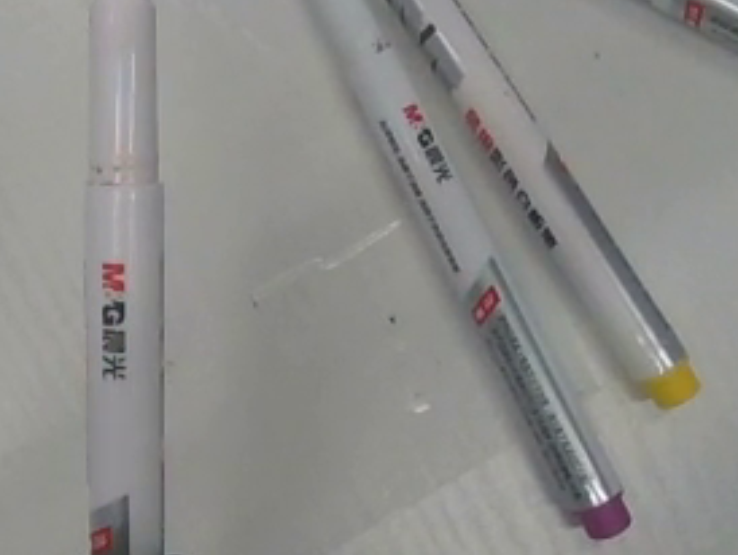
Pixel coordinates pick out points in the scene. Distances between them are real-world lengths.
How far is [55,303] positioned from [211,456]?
41 millimetres

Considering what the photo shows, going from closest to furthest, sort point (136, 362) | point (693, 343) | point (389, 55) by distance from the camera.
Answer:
point (136, 362), point (389, 55), point (693, 343)

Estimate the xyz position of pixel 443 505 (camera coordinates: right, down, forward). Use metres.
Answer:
(0.014, 0.044, 0.203)

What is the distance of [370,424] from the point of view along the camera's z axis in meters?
0.200

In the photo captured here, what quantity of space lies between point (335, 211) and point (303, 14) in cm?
3.6

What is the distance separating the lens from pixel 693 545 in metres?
0.215

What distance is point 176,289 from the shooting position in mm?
191

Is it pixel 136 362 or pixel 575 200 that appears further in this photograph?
pixel 575 200

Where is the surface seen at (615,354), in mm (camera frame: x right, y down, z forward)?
(46, 15, 211)

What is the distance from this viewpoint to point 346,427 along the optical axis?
0.199 metres

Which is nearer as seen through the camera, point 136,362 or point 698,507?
point 136,362

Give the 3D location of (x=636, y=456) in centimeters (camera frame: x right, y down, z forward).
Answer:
(5.2, 3.5, 21.3)

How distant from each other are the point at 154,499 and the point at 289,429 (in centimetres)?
6.6

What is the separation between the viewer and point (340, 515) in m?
0.198

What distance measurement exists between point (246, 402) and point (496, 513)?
5.4 centimetres

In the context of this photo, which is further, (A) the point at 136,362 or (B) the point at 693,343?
(B) the point at 693,343

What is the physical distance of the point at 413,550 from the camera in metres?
0.202

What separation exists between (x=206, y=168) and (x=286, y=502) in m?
0.064

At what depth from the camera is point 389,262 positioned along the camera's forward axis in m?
0.201

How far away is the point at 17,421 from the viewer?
0.184 m

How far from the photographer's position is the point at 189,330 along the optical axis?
0.630 feet

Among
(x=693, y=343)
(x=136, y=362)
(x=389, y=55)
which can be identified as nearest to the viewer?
(x=136, y=362)

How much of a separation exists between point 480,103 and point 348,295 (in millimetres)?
41
